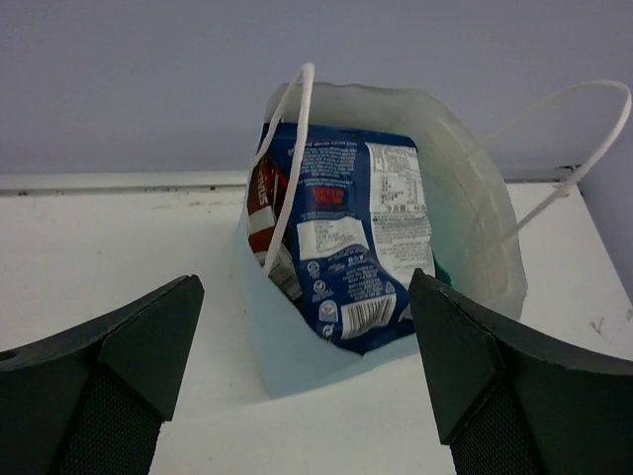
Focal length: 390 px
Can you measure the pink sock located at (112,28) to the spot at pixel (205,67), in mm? I can't answer that: there isn't a pink sock in the photo.
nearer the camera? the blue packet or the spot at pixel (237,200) The blue packet
